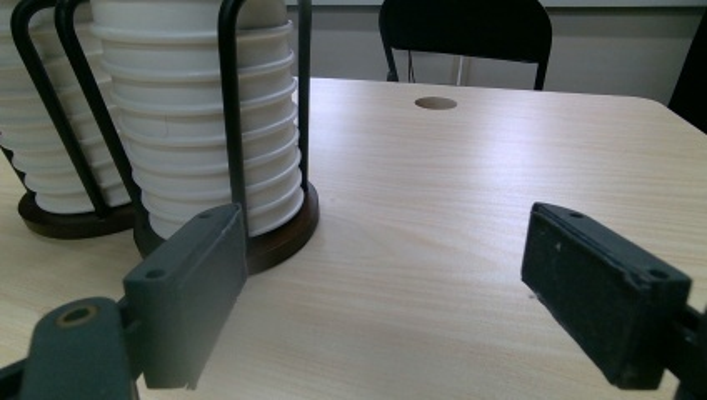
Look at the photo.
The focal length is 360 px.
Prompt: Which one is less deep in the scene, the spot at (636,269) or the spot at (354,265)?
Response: the spot at (636,269)

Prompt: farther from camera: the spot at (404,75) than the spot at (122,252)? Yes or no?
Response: yes

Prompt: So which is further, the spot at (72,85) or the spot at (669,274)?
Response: the spot at (72,85)

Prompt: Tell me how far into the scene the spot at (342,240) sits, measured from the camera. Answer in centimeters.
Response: approximately 21.2 centimeters

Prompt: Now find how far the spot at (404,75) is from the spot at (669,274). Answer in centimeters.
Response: approximately 161.0 centimeters

